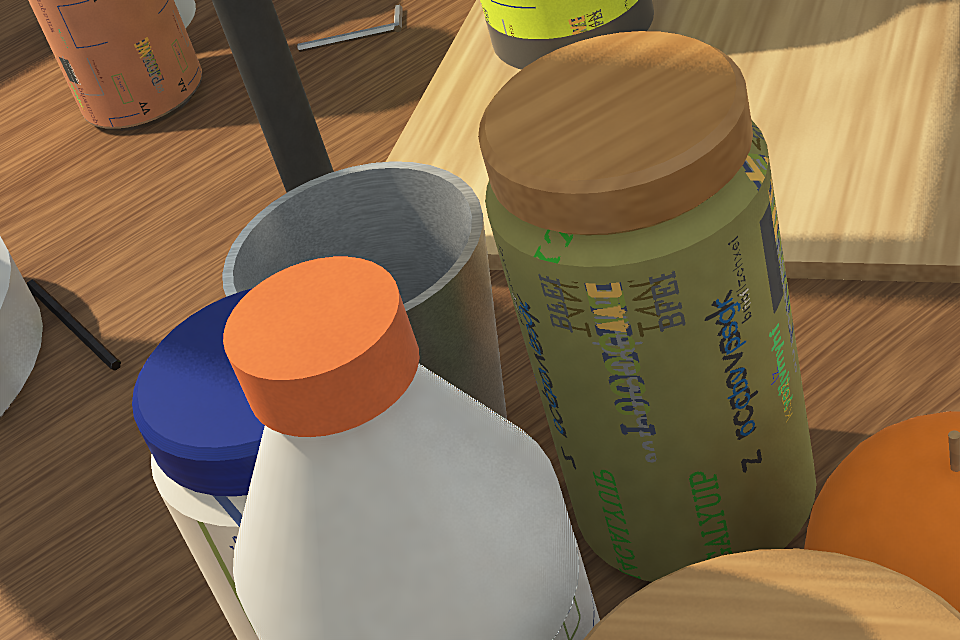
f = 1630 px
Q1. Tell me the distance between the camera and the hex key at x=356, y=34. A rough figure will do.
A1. 27 inches.

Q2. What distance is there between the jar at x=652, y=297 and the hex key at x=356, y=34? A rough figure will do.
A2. 14 inches.

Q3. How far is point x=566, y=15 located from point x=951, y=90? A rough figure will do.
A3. 6 inches.

